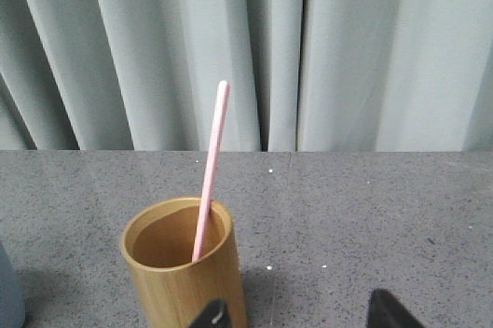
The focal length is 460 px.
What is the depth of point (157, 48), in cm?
61.4
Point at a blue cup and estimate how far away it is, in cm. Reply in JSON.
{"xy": [15, 297], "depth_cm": 41.0}
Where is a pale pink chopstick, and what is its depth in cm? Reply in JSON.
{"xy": [225, 88], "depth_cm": 34.5}
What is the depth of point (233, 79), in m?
0.603
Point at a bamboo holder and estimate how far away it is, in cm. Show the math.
Location: (174, 286)
Edges: (136, 288), (239, 273)
Apparent size = sqrt((239 - 136)^2 + (288 - 273)^2) = 104 px
True size: about 7.3 cm
Distance from the camera = focal length * true size / apparent size = 460 * 7.3 / 104 = 32.3 cm
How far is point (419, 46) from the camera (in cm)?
59.9
